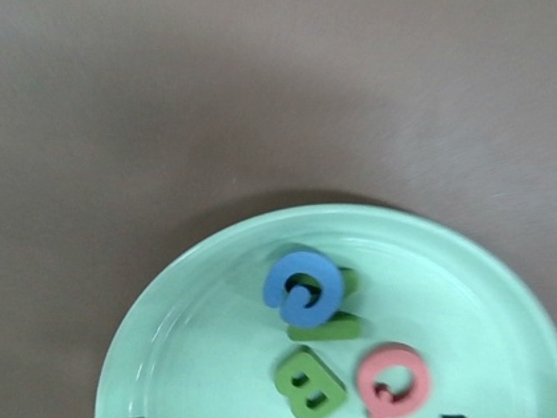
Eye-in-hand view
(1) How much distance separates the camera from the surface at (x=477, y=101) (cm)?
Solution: 20.6
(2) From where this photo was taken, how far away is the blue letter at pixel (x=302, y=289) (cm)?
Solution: 20.4
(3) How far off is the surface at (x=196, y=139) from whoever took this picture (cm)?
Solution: 21.9
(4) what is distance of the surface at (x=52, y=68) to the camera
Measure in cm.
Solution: 22.0
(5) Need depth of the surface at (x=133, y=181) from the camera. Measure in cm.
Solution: 22.3
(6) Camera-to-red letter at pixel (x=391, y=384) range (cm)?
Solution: 22.1
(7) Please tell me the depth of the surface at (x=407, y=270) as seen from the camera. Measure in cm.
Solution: 20.8
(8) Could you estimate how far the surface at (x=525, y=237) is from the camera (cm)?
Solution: 21.2
